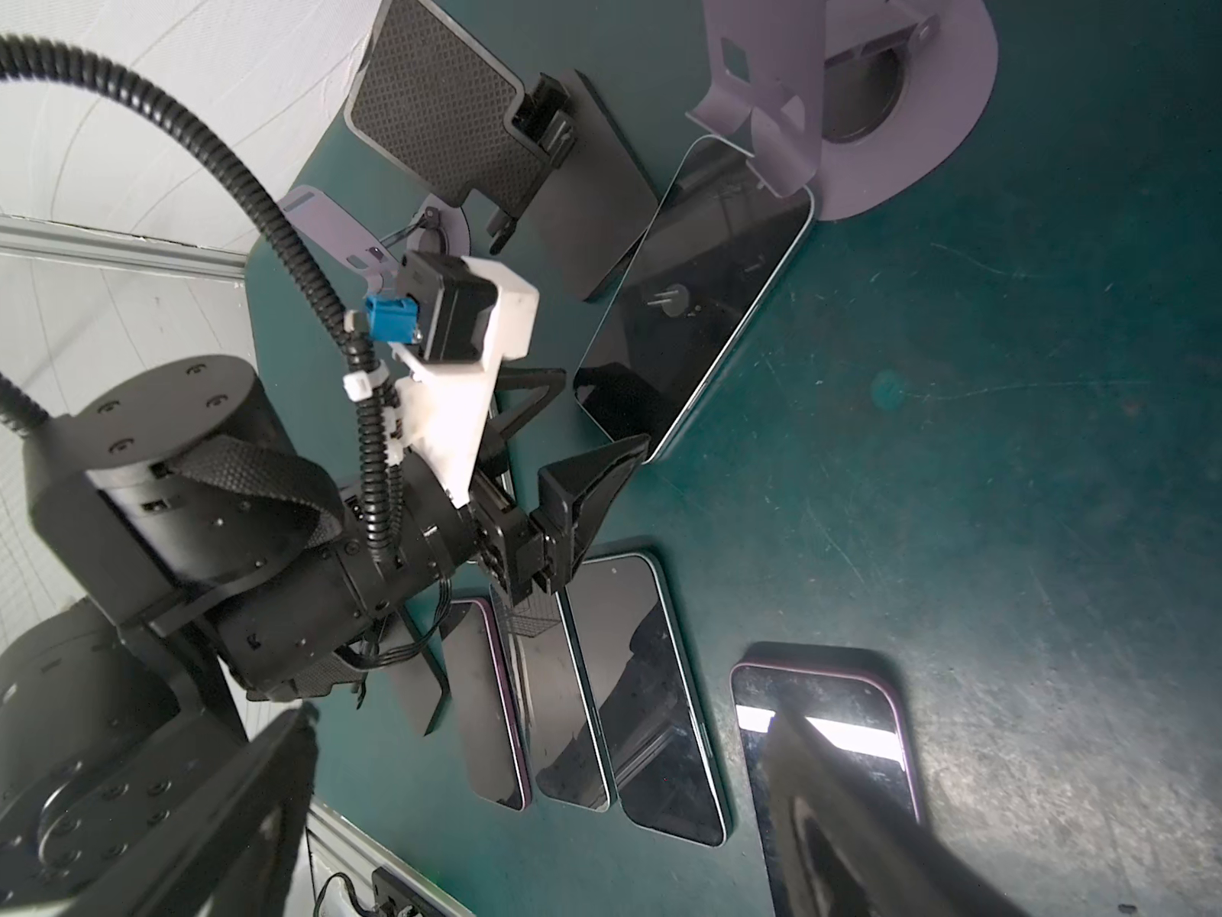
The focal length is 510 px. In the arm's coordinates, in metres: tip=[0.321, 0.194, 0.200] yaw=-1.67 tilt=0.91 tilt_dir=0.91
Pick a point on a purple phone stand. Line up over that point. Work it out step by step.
Purple phone stand: pixel (890, 118)
Going straight down, the gripper lands at: (849, 555)
Offset right in the picture ≈ 0.015 m
Offset up in the picture ≈ 0.164 m
Picture right, in the arm's axes = (cos(yaw), sin(yaw)) = (cos(-1.67), sin(-1.67)) = (-0.099, -0.995)
Picture up, in the arm's axes = (-sin(yaw), cos(yaw)) = (0.995, -0.099)
Move = offset right * picture right + offset up * picture up = 0.015 * (-0.099, -0.995) + 0.164 * (0.995, -0.099) = (0.162, -0.031) m
Goal = tip + move = (0.321, 0.194) + (0.162, -0.031) = (0.483, 0.163) m
Distance to move = sqrt(0.162^2 + (-0.031)^2) = 0.165 m
Already lined up (within 0.02 m)? 0.165 >= 0.02, so no
